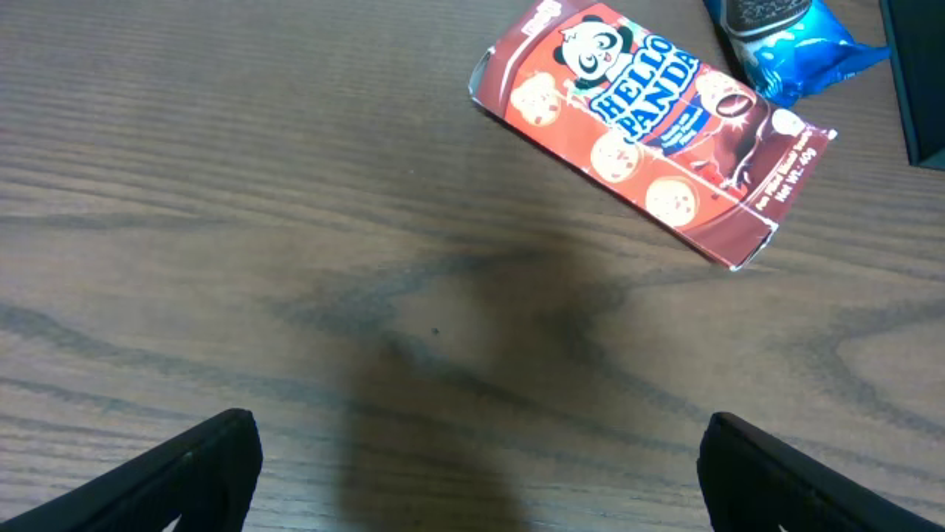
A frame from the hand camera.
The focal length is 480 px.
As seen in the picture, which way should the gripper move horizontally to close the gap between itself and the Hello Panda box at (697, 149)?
right
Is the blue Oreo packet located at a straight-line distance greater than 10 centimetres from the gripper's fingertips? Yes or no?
Yes
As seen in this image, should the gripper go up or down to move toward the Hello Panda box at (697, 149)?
up
